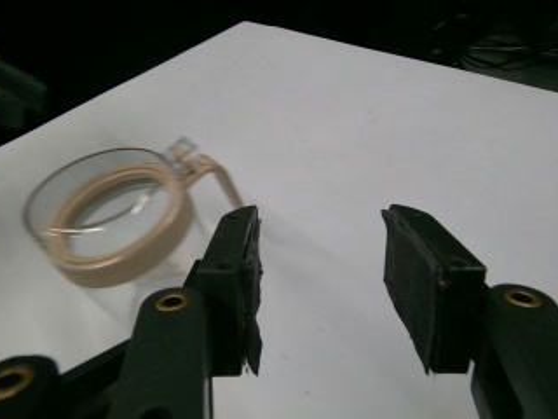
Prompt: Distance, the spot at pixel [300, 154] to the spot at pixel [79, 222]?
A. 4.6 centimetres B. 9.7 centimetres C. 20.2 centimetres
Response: C

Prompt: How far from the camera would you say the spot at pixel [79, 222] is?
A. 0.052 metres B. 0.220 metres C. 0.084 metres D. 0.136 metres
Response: B

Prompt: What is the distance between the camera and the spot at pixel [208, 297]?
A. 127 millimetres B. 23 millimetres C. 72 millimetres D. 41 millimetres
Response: C

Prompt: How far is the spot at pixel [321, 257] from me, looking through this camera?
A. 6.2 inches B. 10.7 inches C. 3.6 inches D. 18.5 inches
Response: B

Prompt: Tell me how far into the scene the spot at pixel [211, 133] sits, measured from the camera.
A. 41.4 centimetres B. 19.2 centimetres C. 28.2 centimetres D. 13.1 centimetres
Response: A

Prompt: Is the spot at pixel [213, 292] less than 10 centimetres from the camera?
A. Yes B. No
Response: A

